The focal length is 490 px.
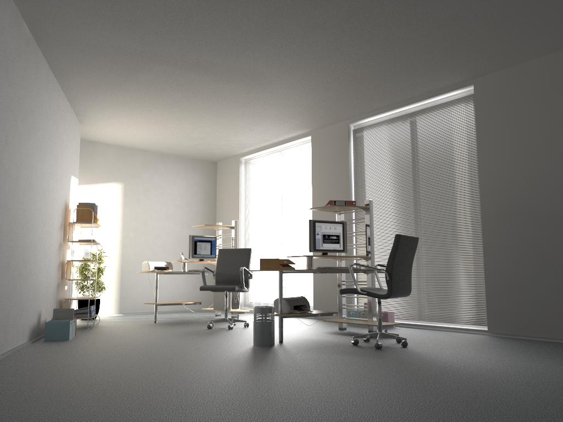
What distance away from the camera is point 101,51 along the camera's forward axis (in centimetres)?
508

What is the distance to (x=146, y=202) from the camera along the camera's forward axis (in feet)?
29.4

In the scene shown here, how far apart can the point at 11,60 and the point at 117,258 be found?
16.0 feet

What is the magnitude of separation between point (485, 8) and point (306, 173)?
434 cm

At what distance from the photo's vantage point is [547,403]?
2.56m

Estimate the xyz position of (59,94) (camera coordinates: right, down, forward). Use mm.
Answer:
(-2720, -1422, 5963)

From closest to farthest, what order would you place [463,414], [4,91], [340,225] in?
[463,414] → [4,91] → [340,225]

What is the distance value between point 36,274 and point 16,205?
1054 millimetres

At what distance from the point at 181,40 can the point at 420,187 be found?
3480mm

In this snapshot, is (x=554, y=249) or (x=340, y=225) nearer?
(x=554, y=249)

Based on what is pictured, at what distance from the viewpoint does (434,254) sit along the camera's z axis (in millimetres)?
6127

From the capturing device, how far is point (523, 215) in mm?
5264

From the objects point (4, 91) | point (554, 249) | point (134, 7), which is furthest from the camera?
point (554, 249)

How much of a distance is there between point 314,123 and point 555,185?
11.7ft

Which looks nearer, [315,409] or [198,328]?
[315,409]

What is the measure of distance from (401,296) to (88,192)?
5.83 meters

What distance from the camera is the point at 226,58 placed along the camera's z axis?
5.24m

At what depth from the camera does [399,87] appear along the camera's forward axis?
6.09 meters

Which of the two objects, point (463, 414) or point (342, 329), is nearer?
point (463, 414)

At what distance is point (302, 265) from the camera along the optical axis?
8.13 metres

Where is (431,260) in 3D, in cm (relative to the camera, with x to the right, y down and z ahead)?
(190, 63, 615)

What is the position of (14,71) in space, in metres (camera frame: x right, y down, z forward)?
(-2.30, -1.21, 4.20)

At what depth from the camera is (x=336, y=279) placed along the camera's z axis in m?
7.26
